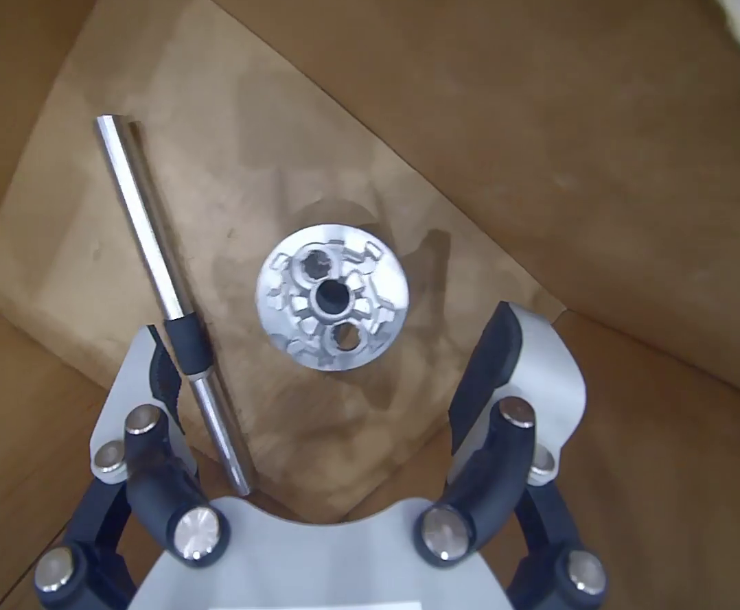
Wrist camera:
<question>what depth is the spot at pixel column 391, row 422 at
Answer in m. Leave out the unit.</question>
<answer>0.211</answer>
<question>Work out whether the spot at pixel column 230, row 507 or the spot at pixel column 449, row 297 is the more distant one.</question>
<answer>spot at pixel column 449, row 297</answer>
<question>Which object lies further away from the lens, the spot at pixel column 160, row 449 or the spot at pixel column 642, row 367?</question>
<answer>spot at pixel column 642, row 367</answer>
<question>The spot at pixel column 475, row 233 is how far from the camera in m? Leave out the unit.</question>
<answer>0.180</answer>
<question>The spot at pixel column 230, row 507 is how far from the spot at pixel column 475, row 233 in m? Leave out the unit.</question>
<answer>0.161</answer>
